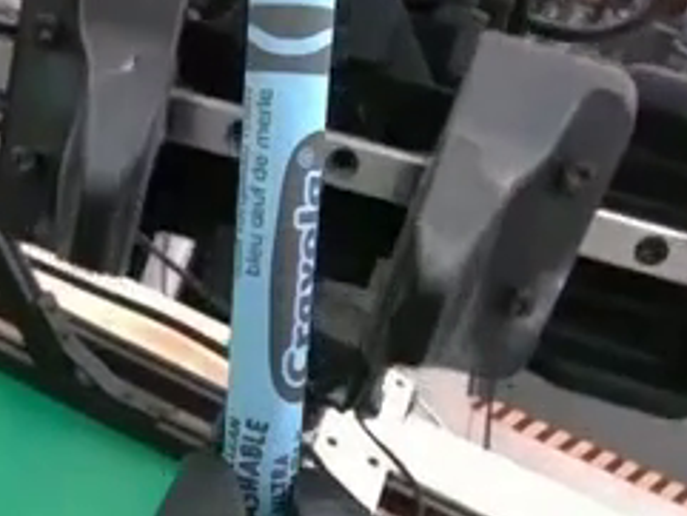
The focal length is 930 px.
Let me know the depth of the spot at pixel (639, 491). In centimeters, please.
244.5 cm.
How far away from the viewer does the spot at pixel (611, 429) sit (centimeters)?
262.9 cm.
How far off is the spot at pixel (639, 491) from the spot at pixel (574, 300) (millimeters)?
2420 mm.
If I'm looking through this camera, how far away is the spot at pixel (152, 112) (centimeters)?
15.1 cm.
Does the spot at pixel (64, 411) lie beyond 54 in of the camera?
No.
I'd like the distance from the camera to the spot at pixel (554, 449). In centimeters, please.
243.5 cm.
